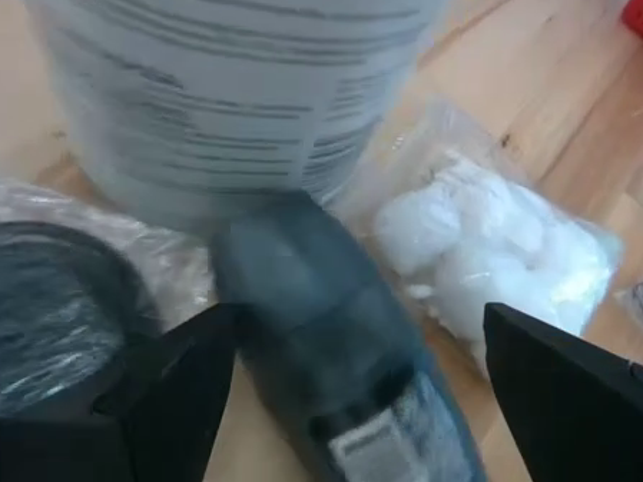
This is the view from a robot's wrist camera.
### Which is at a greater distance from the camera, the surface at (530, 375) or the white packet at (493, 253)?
The white packet at (493, 253).

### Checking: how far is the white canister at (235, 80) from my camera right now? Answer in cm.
~9.1 centimeters.

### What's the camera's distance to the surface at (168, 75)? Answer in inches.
~3.5 inches.

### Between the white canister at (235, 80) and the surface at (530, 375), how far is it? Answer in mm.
~79 millimeters.

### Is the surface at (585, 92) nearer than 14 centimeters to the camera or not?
No.

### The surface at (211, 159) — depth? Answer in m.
~0.113 meters.

